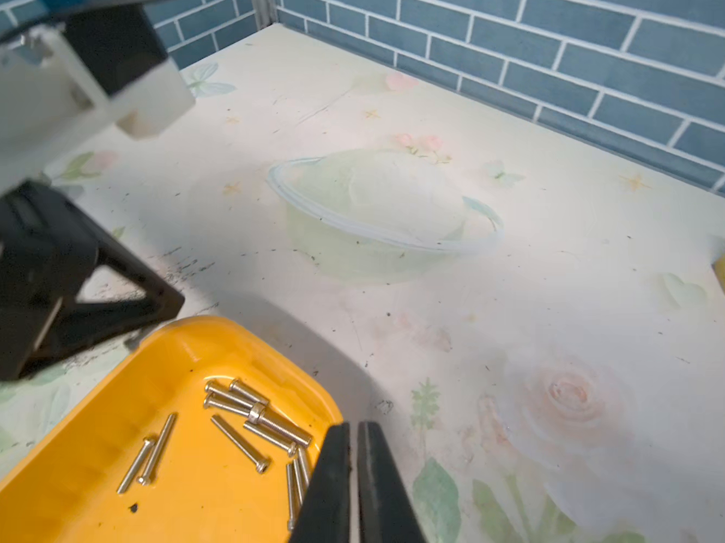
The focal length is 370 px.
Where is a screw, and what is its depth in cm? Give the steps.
Position in the image: (228, 430)
Endpoints: (218, 414), (266, 468)
Apparent span = sqrt((266 - 218)**2 + (468 - 414)**2) = 72 px
Real span ~ 5.3 cm
Depth = focal length * real span / apparent span = 370 * 5.3 / 72 = 27.2 cm
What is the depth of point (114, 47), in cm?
13.4
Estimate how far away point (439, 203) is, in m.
0.419
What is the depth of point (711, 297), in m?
0.338
